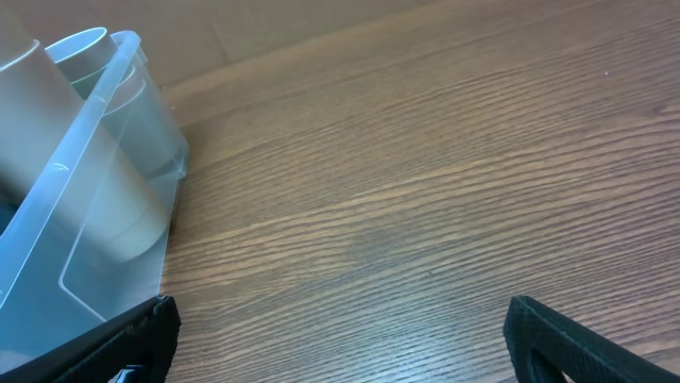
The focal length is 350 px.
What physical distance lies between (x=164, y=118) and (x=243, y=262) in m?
0.206

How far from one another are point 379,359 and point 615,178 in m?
0.219

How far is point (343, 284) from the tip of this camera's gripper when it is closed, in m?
0.161

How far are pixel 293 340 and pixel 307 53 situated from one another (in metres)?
0.433

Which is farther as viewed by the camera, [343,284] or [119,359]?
[343,284]

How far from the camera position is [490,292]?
0.222m

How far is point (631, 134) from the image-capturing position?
27.9 cm

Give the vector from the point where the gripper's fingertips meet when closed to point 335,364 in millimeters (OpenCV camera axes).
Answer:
(-1, 74, 121)

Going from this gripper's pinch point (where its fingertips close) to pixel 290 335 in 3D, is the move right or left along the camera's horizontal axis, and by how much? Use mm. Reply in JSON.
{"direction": "left", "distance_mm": 31}

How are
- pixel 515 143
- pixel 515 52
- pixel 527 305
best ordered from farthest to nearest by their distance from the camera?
pixel 515 52 → pixel 515 143 → pixel 527 305

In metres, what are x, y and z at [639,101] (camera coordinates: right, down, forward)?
(0.267, -0.078, 0.301)

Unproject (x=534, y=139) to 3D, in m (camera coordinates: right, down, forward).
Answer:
(0.174, -0.044, 0.300)

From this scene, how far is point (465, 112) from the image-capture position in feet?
1.143

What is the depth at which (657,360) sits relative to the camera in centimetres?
17.8

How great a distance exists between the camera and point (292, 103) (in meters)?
0.441

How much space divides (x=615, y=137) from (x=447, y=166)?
135mm

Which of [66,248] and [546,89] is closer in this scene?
[66,248]

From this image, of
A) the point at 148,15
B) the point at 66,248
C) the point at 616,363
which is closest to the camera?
the point at 616,363

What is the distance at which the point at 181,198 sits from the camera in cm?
36.7

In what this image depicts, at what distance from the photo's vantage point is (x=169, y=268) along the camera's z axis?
11.96 inches

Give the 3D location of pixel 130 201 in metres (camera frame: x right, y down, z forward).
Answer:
(-0.168, 0.009, 0.278)

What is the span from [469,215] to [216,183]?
255 millimetres

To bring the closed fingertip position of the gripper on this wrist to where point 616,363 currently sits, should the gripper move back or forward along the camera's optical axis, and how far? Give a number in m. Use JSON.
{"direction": "back", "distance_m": 0.036}

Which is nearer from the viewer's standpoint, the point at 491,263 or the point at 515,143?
the point at 491,263

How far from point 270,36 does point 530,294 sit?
52.2cm

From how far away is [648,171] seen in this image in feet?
0.828

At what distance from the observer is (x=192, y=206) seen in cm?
35.3
